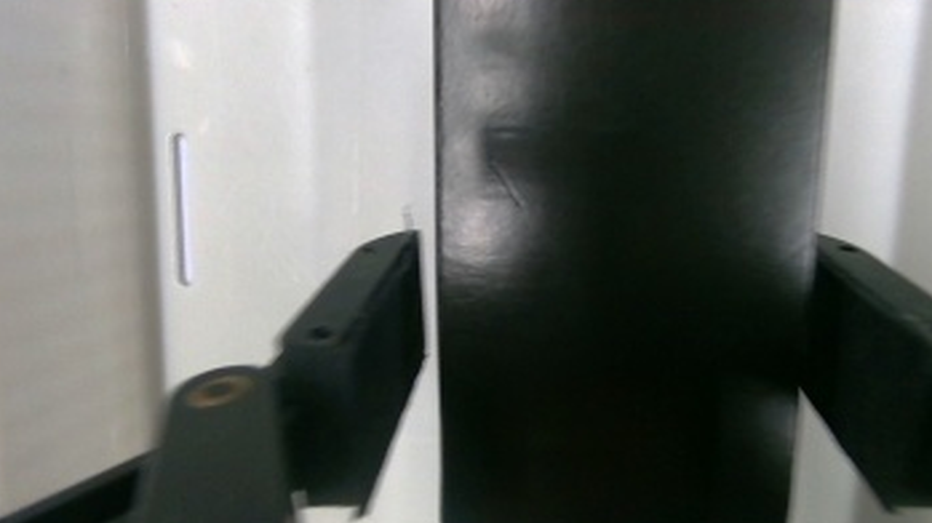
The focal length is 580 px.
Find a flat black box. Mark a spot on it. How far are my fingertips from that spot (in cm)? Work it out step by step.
Where the fingertips would meet: pixel (589, 276), depth ~ 11.4 cm
Flat black box: pixel (628, 225), depth ~ 7.5 cm
Ahead = object depth - fingertip depth = 7.5 - 11.4 = -3.9 cm
Right of the fingertips ~ 0.2 cm
Down from the fingertips ~ -0.9 cm
Distance = sqrt(ahead**2 + right**2 + down**2) = sqrt((-3.9)**2 + 0.2**2 + (-0.9)**2) = 4.0 cm
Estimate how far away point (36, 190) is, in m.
0.107
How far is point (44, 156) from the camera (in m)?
0.108
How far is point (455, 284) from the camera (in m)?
0.077
